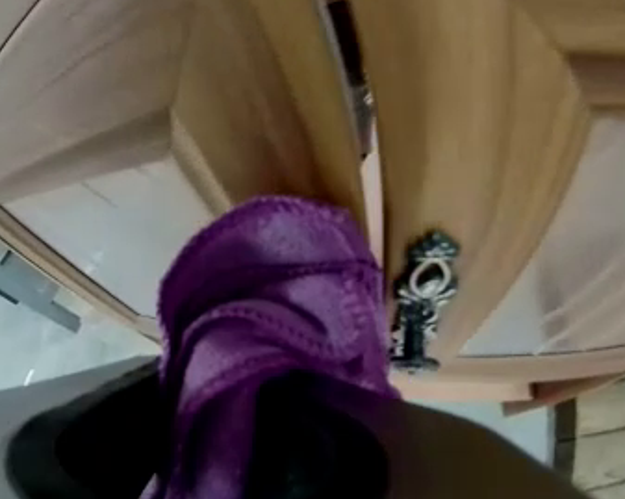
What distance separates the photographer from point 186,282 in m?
0.088

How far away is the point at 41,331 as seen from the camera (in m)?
0.802

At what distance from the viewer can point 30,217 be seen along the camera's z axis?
0.138m

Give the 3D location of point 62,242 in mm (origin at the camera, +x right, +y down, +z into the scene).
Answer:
(-195, -1, 163)

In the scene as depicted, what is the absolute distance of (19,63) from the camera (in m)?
0.055

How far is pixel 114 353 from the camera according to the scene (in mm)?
726

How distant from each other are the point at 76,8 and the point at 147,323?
299mm

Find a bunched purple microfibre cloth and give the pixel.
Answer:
(271, 305)

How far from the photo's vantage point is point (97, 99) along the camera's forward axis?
0.246 ft

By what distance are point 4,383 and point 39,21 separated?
59.91 inches

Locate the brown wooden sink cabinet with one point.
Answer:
(69, 80)

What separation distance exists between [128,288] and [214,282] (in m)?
0.178

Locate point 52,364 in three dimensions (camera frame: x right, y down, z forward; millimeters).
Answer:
(-920, 485, 723)

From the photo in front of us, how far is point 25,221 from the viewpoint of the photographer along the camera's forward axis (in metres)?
0.142

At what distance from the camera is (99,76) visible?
0.068m
